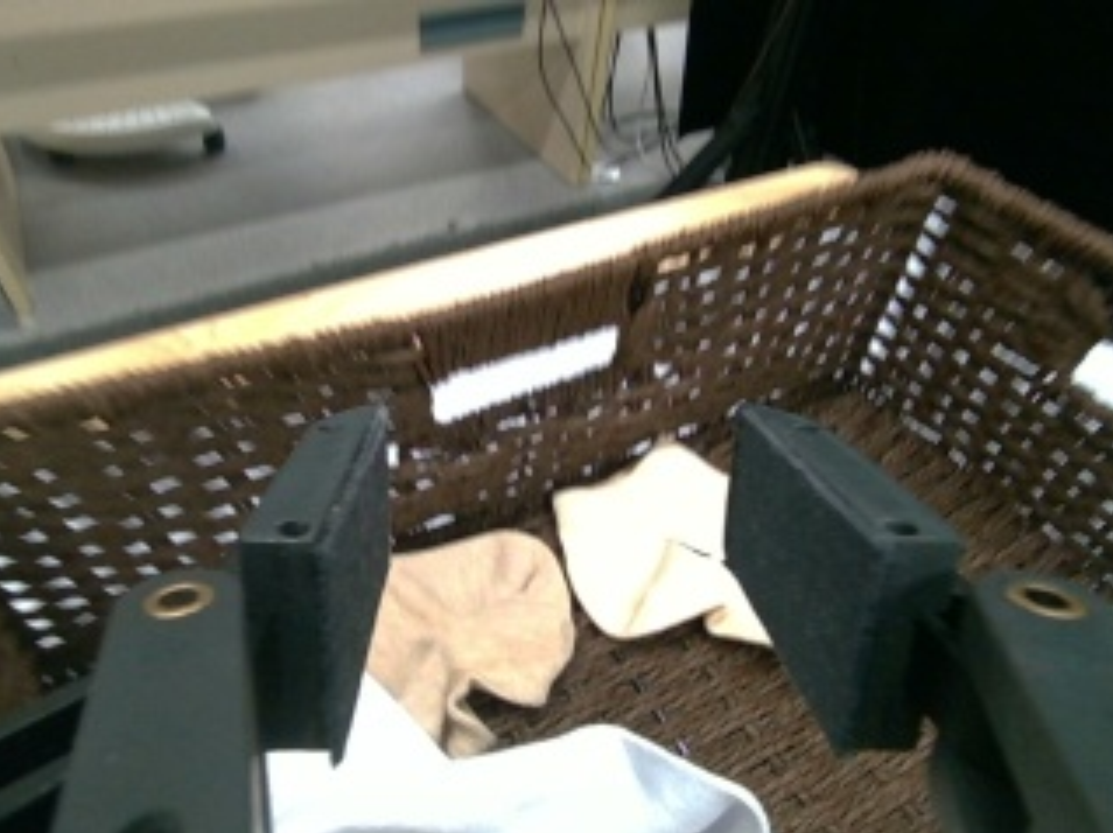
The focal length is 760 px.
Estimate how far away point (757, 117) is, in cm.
139.2
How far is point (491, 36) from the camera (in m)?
1.428
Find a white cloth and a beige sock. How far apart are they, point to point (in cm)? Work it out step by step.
White cloth: at (596, 782), depth ≈ 18.6 cm
Beige sock: at (477, 603), depth ≈ 27.6 cm
Difference in the image plane ≈ 3.7 cm
Depth difference = 27.6 − 18.6 = 9.0 cm
Straight-line distance = √(difference in the image plane² + depth difference²) = √(3.7² + 9.0²) = 9.7 cm
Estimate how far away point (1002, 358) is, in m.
0.299
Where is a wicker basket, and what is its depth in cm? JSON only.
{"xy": [897, 306], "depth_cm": 33.7}
